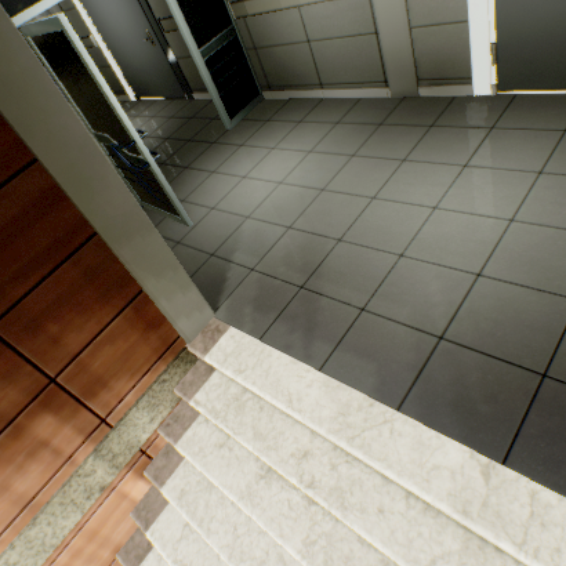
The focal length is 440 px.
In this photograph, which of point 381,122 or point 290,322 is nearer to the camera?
point 290,322

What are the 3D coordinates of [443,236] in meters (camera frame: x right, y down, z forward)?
(1.06, -0.32, 3.05)

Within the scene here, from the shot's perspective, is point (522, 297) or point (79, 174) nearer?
point (79, 174)

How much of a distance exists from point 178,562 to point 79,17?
774 cm

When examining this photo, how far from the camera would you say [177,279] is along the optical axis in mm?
2901

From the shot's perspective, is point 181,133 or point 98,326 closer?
point 98,326

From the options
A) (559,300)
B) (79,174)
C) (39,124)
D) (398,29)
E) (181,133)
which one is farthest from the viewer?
(181,133)

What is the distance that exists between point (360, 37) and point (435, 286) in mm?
2814

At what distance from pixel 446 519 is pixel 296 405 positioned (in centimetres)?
88

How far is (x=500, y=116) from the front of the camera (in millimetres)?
3719

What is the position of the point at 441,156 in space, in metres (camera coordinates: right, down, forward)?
(1.25, -1.03, 3.63)

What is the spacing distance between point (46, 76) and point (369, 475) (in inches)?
99.9

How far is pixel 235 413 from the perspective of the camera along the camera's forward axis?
2858 millimetres

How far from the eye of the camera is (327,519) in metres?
2.45

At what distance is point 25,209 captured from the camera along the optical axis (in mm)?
2092

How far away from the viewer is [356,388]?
8.24 feet

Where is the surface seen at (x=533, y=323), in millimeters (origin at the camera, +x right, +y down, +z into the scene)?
(1296, 205, 2441)

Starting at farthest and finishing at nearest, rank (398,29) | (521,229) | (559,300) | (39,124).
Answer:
1. (398,29)
2. (521,229)
3. (559,300)
4. (39,124)

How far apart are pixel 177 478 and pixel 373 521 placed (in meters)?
1.46

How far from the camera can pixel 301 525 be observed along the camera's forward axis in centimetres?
247

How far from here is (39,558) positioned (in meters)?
2.70

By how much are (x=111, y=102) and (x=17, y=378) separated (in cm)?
215

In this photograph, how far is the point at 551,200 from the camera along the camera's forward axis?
2954 mm
